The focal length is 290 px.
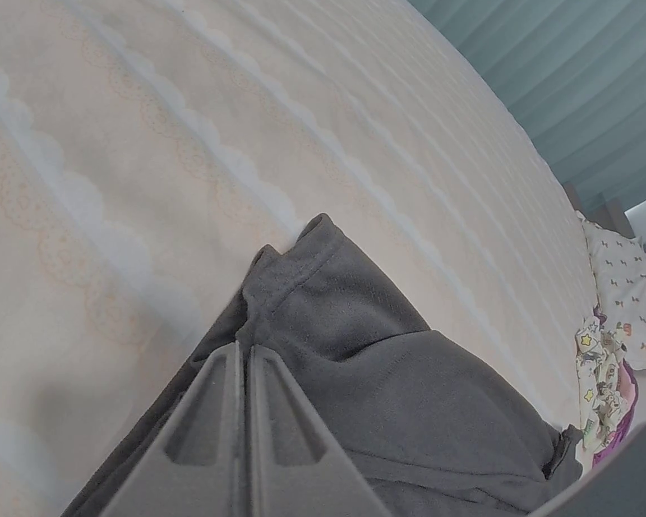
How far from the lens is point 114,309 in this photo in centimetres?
8.8

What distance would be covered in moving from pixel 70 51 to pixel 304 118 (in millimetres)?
157

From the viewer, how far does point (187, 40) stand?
14.6 cm

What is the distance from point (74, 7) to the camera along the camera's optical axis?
94 mm

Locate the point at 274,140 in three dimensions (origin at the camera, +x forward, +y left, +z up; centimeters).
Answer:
(16.4, 2.7, 7.1)

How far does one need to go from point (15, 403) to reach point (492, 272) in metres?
0.36

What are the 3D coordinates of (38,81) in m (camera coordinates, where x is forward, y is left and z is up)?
(0.078, 0.134, 0.082)

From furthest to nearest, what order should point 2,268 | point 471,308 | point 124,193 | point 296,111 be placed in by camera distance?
point 471,308
point 296,111
point 124,193
point 2,268

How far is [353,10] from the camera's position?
0.37m

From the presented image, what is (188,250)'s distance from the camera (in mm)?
113

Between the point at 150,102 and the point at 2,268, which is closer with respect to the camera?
the point at 2,268

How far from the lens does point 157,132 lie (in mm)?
116

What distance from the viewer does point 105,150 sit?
0.319 feet

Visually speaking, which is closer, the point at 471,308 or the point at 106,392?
the point at 106,392

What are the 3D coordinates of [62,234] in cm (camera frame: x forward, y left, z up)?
(8.0, 9.6, 0.5)

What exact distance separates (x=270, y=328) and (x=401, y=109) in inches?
11.25

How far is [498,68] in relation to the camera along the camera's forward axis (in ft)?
3.75

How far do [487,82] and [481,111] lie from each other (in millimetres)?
907

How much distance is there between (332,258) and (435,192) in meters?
0.18

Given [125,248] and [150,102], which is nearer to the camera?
[125,248]

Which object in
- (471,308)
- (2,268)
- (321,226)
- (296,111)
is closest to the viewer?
(2,268)

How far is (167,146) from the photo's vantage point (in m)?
0.12

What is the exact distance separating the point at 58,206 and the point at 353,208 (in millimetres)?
162
